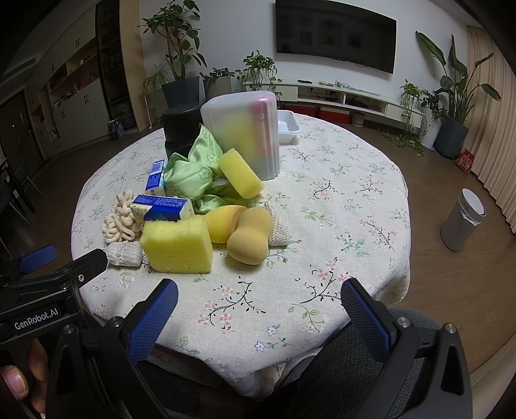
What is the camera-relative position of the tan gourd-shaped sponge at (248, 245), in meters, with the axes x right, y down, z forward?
(-0.009, 0.019, 0.175)

